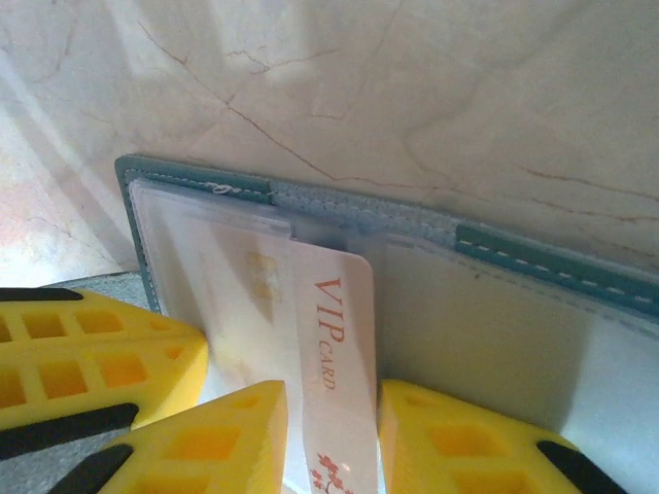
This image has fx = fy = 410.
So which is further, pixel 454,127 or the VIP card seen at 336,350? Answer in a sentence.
The VIP card seen at 336,350 is the more distant one.
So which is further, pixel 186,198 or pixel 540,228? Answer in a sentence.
Pixel 186,198 is the more distant one.
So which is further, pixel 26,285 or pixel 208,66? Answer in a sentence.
Pixel 26,285 is the more distant one.
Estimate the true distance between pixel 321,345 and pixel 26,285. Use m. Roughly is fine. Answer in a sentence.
My estimate is 0.22 metres.
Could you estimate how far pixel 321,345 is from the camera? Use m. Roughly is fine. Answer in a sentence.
Its depth is about 0.09 metres.
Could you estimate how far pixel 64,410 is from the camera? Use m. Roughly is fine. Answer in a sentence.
I'd estimate 0.08 metres.
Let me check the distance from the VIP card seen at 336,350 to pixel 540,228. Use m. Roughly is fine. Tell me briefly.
0.05 metres or so.
